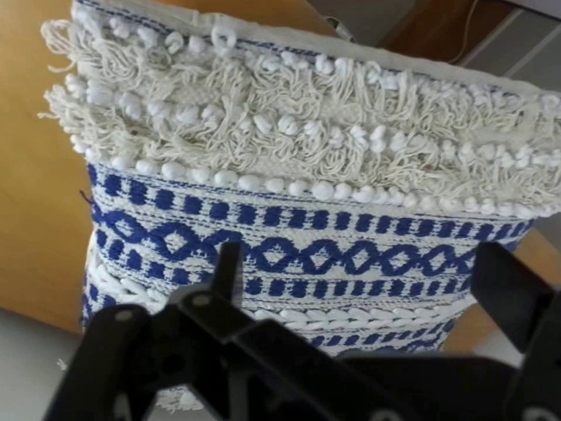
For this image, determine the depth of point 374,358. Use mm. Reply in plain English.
Measured from the camera, point 374,358 is 96 mm away.
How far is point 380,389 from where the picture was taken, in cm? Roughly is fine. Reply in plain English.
The depth of point 380,389 is 8 cm.
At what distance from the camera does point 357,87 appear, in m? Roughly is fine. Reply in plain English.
The distance between the lens and point 357,87 is 0.31 m.
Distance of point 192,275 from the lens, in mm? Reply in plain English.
Looking through the camera, point 192,275 is about 360 mm away.
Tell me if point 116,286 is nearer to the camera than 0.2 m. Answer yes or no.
No.
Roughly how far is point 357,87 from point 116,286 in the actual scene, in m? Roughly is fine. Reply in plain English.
The straight-line distance between point 357,87 and point 116,286 is 0.26 m.
